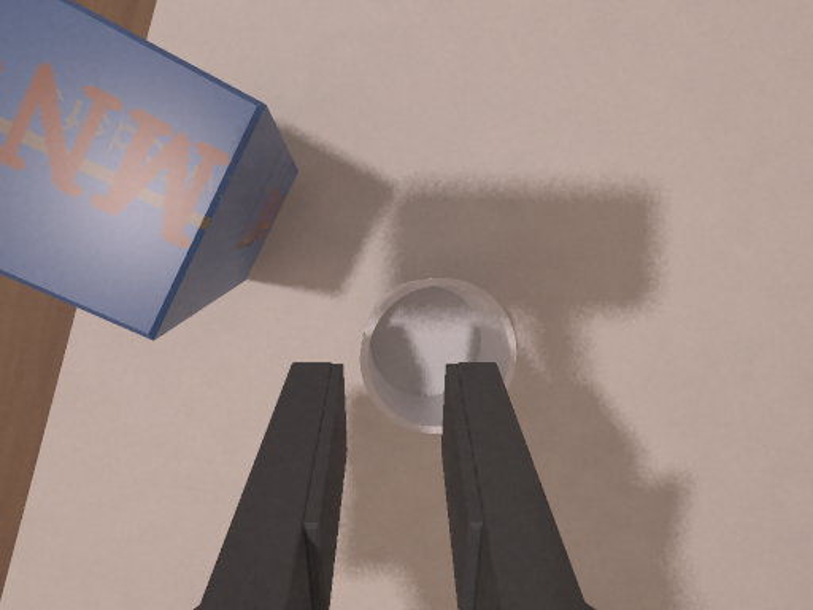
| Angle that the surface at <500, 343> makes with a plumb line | 7 deg |
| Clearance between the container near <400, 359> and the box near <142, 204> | 33 mm |
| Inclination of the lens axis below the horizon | 79 deg |
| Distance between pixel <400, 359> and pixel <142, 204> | 100 mm |
